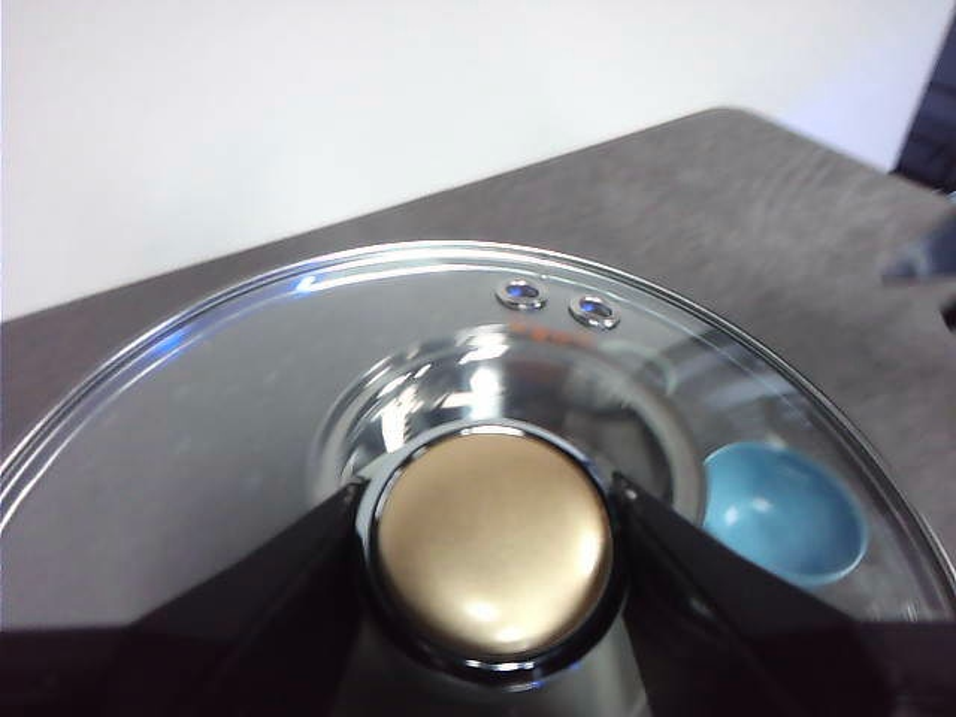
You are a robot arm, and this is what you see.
* **the round knob physical width (centimetres):** 3.4
